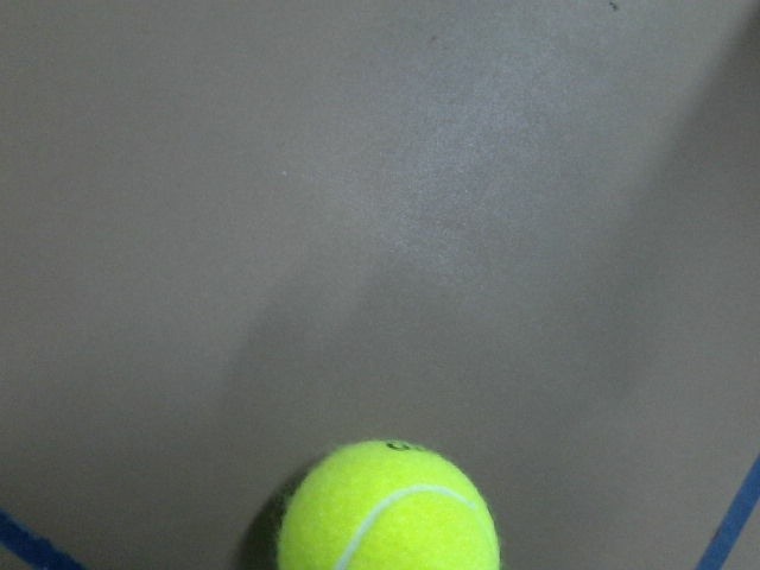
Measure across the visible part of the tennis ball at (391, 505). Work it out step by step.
Real size ~ 6.1 cm
Edges: (287, 505), (486, 505)
Size in the image = 486 - 287 = 199 px
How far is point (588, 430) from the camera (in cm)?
22.5
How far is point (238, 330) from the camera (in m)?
0.21
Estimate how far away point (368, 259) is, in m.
0.22
